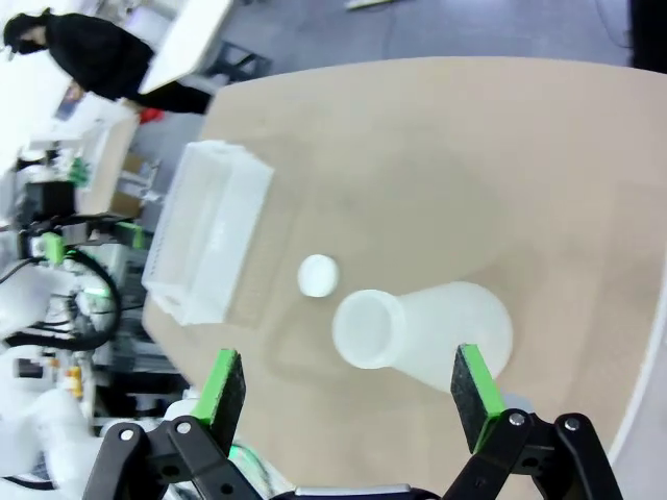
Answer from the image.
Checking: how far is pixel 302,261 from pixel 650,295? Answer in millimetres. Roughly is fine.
411
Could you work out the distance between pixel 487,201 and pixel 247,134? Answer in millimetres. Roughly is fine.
475
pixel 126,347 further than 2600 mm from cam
no
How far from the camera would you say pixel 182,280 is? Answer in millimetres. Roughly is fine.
694
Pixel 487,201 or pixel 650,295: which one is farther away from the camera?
pixel 487,201
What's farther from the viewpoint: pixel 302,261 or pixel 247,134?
pixel 247,134
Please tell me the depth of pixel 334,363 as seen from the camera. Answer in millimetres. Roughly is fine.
438
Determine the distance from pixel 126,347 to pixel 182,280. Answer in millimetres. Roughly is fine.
1369
